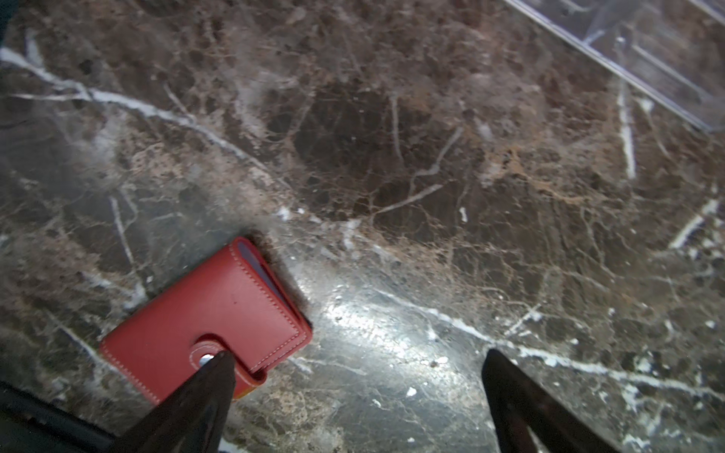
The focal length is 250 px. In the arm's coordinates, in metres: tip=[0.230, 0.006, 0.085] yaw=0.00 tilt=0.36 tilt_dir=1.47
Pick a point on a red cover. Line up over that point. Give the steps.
Red cover: at (227, 307)
Where the gripper would land: (352, 287)
Error right in the picture ≈ -0.075 m
Error up in the picture ≈ -0.005 m
Picture right, in the arm's axes = (cos(yaw), sin(yaw)) = (cos(0.00), sin(0.00)) = (1.000, 0.000)
Picture up, in the arm's axes = (-sin(yaw), cos(yaw)) = (0.000, 1.000)
Move = error right × picture right + error up × picture up = -0.075 × (1.000, 0.000) + (-0.005) × (0.000, 1.000) = (-0.075, -0.005) m
Target = tip + move = (0.230, 0.006) + (-0.075, -0.005) = (0.155, 0.001) m
Distance to move = √((-0.075)² + (-0.005)²) = 0.075 m
Lined up before the move (within 0.02 m)? 0.075 ≥ 0.02, so no
